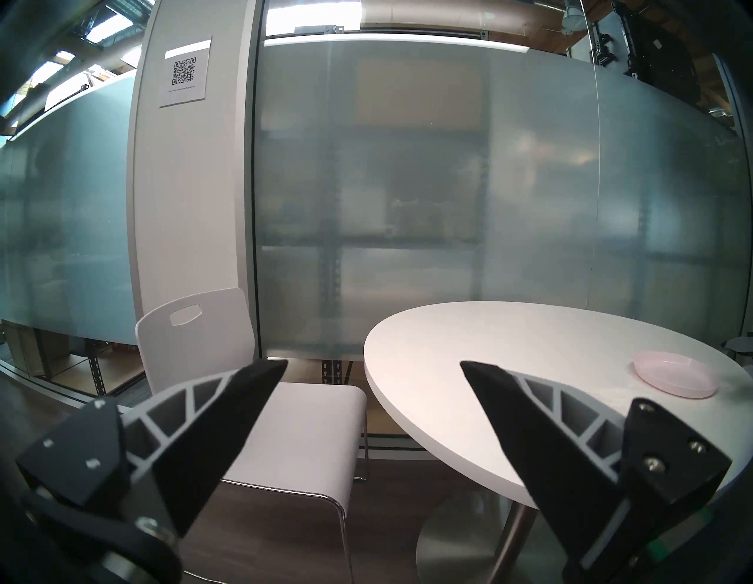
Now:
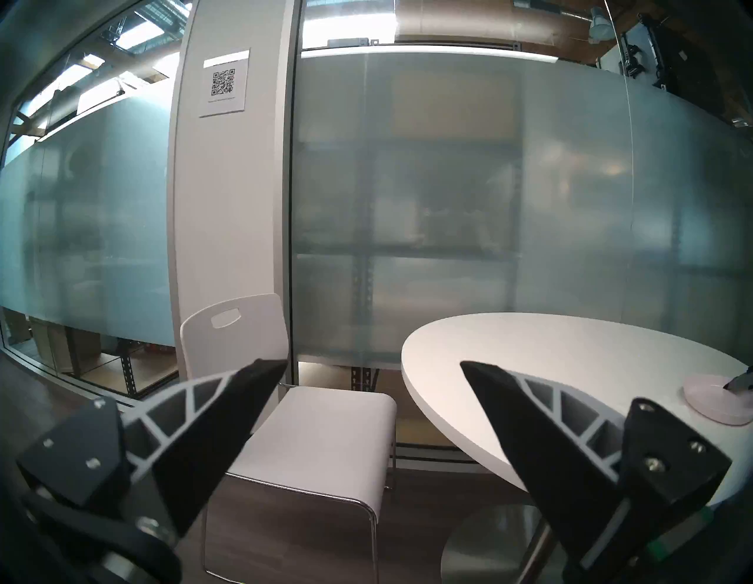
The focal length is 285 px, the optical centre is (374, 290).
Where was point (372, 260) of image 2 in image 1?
[339, 251]
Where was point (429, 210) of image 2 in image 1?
[395, 200]
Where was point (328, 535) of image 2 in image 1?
[304, 530]
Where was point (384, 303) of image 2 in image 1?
[352, 294]
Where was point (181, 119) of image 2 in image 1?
[141, 110]
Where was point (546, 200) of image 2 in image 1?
[512, 190]
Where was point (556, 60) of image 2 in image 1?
[527, 50]
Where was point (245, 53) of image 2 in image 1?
[207, 42]
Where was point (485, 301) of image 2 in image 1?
[452, 290]
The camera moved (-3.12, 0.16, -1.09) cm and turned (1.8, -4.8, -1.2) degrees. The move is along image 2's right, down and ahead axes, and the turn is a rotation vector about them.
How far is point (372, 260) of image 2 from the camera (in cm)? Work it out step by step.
Same point in image 1: (339, 251)
Lens distortion: small
With the camera's turn undone = (339, 251) rotated by (-1.8, 4.8, 1.2) degrees = (364, 260)
Disparity in x = 364 - 372 = -8 px, too small to triangulate
Depth by eye: about 113.6 cm
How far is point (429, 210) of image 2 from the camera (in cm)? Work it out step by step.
Same point in image 1: (395, 200)
Lens distortion: small
With the camera's turn undone = (395, 200) rotated by (-1.8, 4.8, 1.2) degrees = (421, 210)
Disparity in x = 421 - 429 = -8 px, too small to triangulate
Depth by eye: about 107.6 cm
